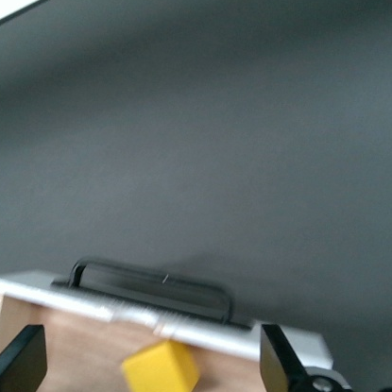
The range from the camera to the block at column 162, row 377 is 0.33 m.
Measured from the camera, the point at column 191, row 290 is 0.47 m away.
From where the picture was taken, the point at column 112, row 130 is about 0.50 m away.
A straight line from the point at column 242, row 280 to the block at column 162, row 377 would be 0.17 m long.
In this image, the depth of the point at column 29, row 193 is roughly 0.53 m.
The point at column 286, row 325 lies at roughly 0.45 m from the camera.
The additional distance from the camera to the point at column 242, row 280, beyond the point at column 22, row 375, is 0.34 m.
